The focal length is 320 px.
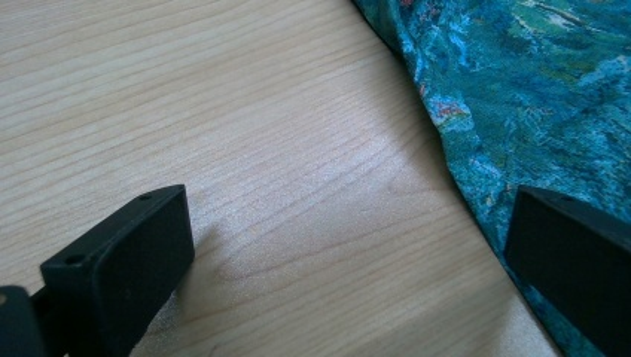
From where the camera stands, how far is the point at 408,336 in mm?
86

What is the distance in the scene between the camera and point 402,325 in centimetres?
8.7

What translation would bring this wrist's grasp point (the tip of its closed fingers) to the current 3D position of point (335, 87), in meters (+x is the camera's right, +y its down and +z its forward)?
(-0.002, -0.043, 0.011)

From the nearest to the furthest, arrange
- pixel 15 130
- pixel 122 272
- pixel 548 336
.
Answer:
1. pixel 122 272
2. pixel 548 336
3. pixel 15 130

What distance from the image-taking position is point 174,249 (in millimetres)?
78

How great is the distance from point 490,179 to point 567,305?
44 millimetres

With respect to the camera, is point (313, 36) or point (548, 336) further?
point (313, 36)

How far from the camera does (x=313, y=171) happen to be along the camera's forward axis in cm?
10.8

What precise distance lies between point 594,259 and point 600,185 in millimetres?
54

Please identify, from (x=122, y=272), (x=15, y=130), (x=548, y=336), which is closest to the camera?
(x=122, y=272)

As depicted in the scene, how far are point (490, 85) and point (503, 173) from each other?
0.037 meters

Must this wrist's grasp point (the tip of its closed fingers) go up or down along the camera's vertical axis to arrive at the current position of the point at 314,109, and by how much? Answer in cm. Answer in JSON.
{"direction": "up", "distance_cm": 3.3}

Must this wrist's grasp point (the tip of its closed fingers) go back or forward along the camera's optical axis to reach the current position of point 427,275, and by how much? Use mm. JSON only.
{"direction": "back", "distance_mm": 21}

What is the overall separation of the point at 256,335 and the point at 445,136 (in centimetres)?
8.0

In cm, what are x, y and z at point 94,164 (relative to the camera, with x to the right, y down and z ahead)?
(-7.6, -0.5, 11.0)

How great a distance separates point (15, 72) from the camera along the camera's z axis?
12.8 cm

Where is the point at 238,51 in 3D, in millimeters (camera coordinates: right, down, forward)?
(-32, -53, 133)

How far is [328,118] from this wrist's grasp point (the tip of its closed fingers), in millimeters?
30

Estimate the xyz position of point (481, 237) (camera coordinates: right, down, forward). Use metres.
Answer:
(0.050, 0.018, 0.098)

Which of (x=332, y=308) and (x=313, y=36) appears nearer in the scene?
(x=332, y=308)

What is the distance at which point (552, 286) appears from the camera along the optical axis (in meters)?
0.070

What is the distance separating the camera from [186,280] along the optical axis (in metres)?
0.092

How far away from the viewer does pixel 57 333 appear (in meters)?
0.054

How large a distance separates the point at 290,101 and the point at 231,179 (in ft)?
0.123

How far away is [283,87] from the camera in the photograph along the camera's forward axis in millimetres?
125

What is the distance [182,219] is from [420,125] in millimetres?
85

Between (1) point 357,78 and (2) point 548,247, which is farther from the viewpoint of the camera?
(1) point 357,78
